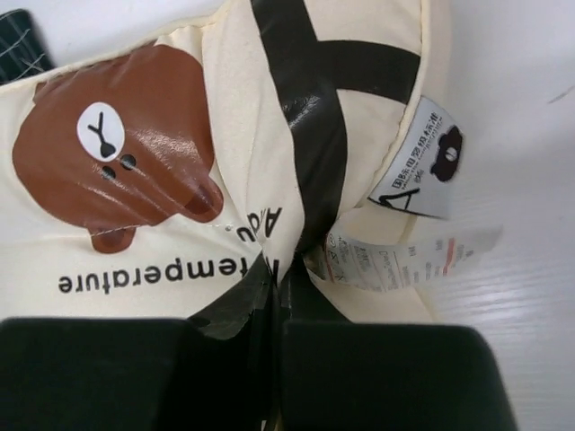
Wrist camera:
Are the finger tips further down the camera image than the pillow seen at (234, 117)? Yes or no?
Yes
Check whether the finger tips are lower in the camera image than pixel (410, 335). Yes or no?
No
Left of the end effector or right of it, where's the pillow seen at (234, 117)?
Left
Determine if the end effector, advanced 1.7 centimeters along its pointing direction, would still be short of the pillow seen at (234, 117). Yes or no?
Yes
